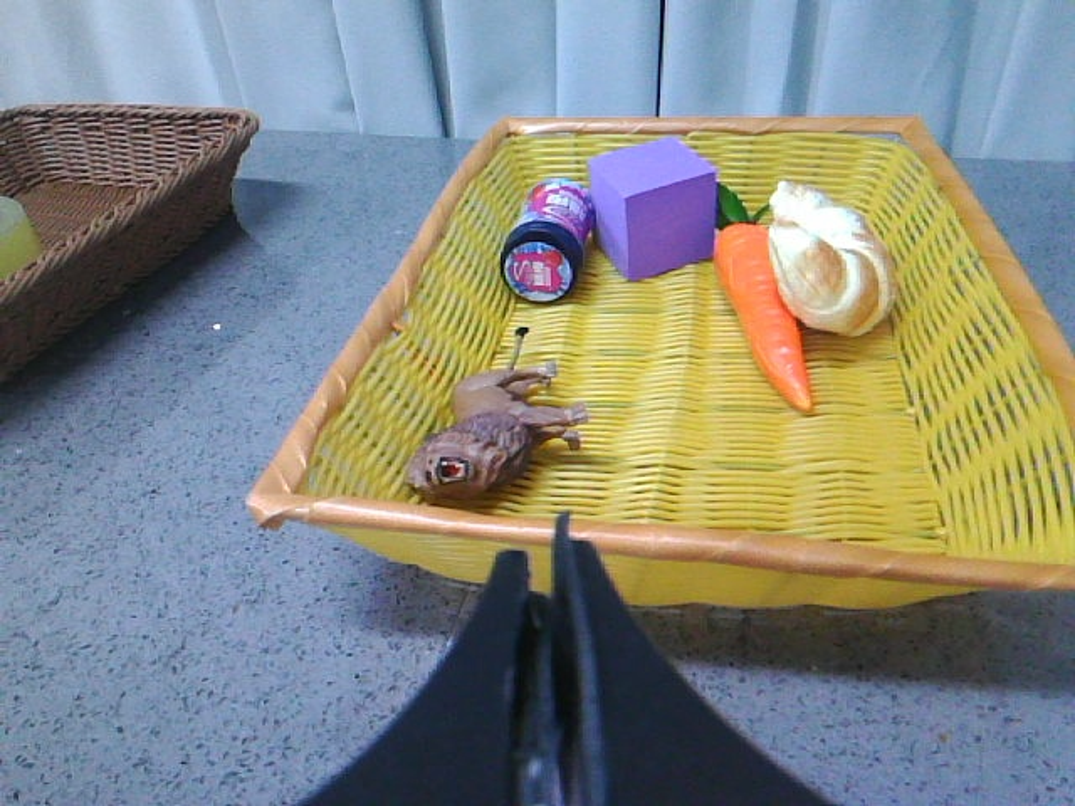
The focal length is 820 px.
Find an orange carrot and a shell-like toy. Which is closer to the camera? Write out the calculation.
Orange carrot: at (741, 251), depth ≈ 47.0 cm
Shell-like toy: at (830, 261), depth ≈ 40.7 cm
Comparison: 40.7 < 47.0
Closer to the camera: shell-like toy
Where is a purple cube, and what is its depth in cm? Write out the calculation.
Pixel: (650, 188)
Edge pixels: (641, 145), (672, 267)
Size in the image = √((672 − 641)² + (267 − 145)²) = 126 px
True size ≈ 7.8 cm
Distance from the camera = focal length × true size ÷ size in the image = 820 × 7.8 ÷ 126 = 50.8 cm
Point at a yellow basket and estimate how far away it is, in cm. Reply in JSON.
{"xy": [924, 486], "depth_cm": 35.7}
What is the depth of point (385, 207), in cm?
64.4
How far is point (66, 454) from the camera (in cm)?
41.7
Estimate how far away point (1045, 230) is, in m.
0.565
